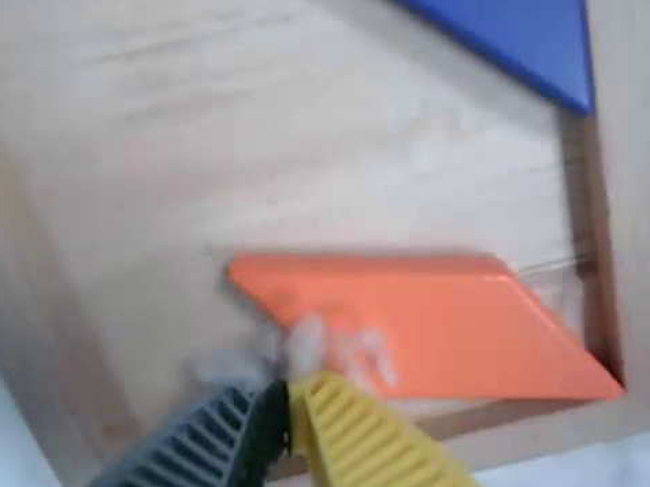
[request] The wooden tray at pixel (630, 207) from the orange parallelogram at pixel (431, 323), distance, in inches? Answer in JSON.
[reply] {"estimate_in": 1.5}
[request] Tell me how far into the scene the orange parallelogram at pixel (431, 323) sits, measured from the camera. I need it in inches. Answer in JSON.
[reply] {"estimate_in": 4.5}
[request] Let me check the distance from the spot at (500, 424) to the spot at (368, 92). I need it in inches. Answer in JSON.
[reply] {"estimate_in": 2.7}
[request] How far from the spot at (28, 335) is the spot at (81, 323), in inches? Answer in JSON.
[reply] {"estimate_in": 0.4}
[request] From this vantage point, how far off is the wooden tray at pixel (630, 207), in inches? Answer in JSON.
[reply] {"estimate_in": 4.1}
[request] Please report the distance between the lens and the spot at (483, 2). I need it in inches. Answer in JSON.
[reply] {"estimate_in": 3.6}
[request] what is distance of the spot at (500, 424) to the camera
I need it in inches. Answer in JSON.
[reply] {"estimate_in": 4.8}
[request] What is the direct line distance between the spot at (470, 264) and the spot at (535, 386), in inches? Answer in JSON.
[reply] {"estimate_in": 1.1}
